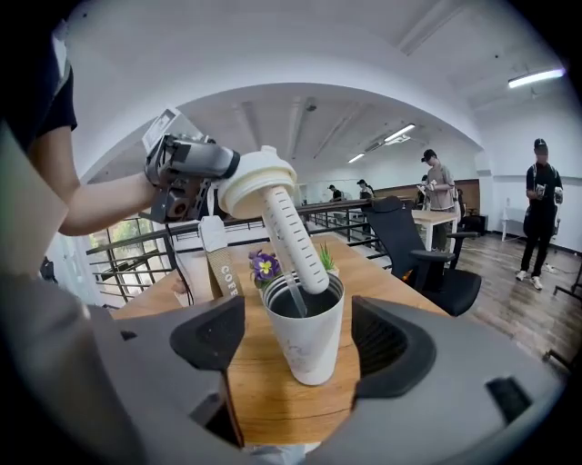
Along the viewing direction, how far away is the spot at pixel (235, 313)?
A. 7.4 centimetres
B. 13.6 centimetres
A
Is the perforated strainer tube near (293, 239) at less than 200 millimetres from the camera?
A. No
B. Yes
B
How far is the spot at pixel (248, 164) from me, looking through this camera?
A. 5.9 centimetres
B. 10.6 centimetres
B
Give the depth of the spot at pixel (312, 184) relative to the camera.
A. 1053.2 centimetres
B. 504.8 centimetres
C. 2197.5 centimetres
B
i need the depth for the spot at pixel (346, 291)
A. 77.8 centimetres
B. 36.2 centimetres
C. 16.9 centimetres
B
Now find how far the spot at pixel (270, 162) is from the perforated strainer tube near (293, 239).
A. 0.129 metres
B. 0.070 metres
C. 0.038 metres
B
